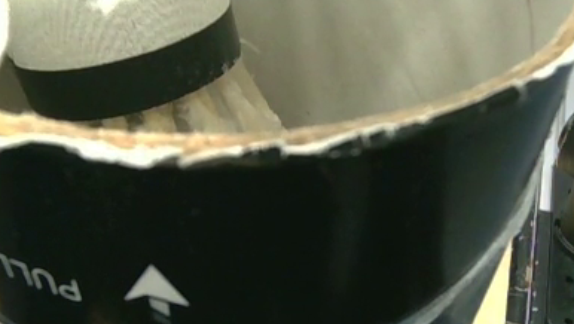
does point (226, 76) exceed 0.05 m in distance from the camera
(Y/N)
Y.

How far back from the lens is point (211, 9) (metres)? Digits only.
0.093

Work out how far point (497, 219) is from the camera's viewpoint. (Unit: metres) Digits only.
0.060

Out of point (507, 286) and point (153, 223), which is closer in?
point (153, 223)

